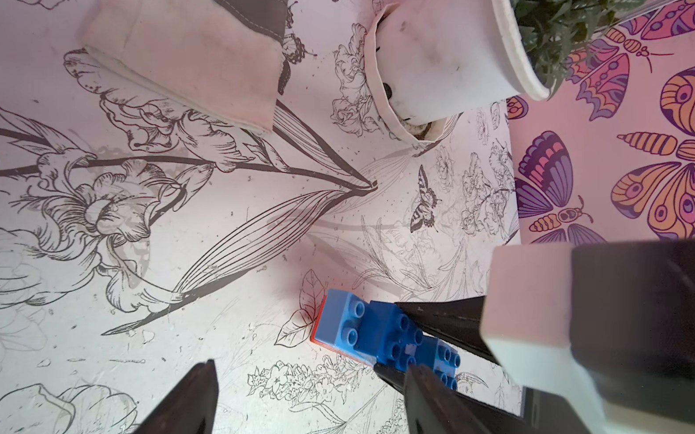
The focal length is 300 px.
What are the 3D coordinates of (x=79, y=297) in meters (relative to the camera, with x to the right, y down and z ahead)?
(-0.149, 0.042, 0.149)

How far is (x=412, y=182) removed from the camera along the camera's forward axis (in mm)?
399

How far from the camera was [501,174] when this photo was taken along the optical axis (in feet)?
2.072

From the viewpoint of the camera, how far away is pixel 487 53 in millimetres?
280

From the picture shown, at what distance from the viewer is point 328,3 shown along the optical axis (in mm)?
314

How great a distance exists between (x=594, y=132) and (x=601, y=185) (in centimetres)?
9.7

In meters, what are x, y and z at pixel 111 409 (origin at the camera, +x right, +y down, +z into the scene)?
(-0.135, 0.103, 0.155)

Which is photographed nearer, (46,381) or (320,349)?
(46,381)

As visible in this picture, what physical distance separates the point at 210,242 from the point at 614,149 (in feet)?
2.399

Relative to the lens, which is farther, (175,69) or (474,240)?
(474,240)

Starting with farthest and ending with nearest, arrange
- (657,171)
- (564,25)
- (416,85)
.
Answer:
1. (657,171)
2. (416,85)
3. (564,25)

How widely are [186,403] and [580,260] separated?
0.104 m

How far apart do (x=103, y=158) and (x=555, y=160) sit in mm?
773

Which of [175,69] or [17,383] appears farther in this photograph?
[175,69]

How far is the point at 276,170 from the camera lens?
0.817ft

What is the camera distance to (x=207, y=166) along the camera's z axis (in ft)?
0.678

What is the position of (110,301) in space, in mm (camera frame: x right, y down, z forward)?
(-139, 46, 159)

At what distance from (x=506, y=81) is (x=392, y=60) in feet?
0.379

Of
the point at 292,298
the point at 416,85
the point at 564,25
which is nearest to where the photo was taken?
the point at 292,298

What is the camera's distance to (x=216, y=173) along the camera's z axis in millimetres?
211

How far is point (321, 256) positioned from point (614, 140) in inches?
25.19

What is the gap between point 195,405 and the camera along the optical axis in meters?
0.074

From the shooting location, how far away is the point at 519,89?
307mm
